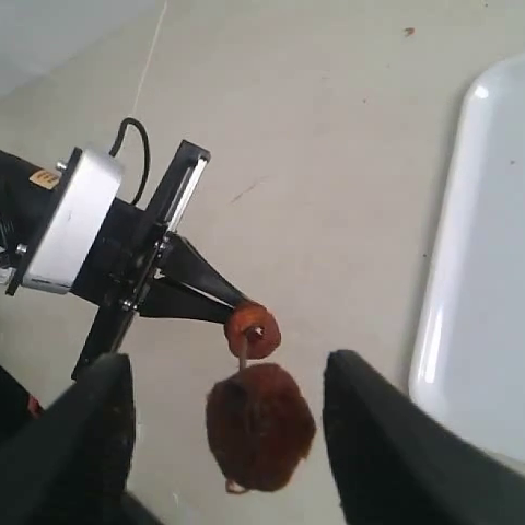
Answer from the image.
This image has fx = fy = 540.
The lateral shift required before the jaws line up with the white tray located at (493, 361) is 17 cm right.
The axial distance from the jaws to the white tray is 19 cm.
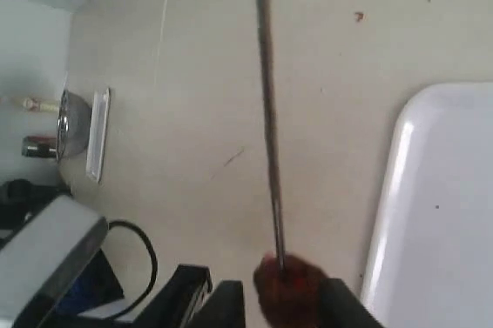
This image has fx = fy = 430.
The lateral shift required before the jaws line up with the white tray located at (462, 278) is 11 cm right.
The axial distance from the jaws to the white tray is 12 cm.
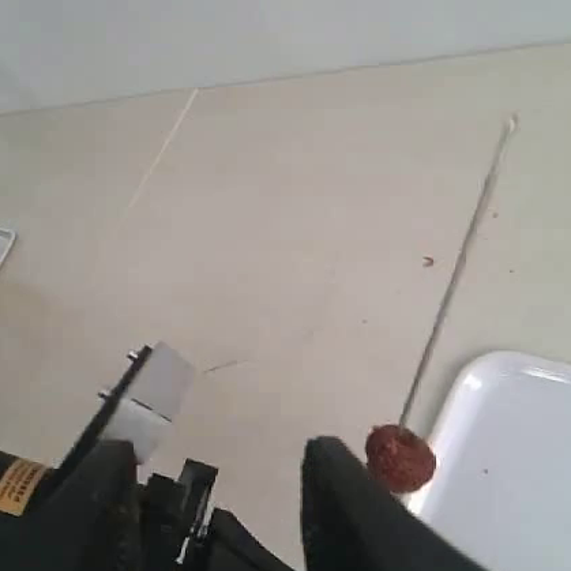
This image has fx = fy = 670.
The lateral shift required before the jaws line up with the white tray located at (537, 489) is 19 cm right.
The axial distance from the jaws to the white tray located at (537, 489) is 23 cm.
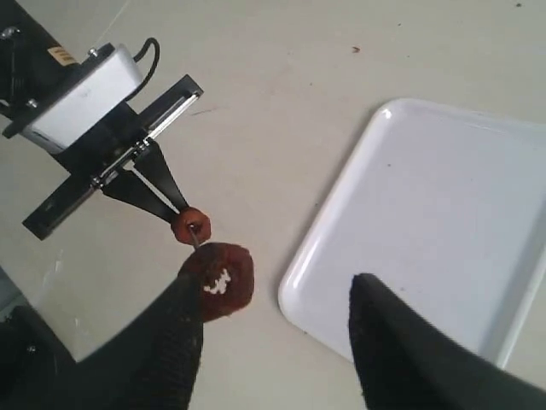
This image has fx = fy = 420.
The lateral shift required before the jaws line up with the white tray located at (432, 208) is 15 cm right.
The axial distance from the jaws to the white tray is 26 cm.
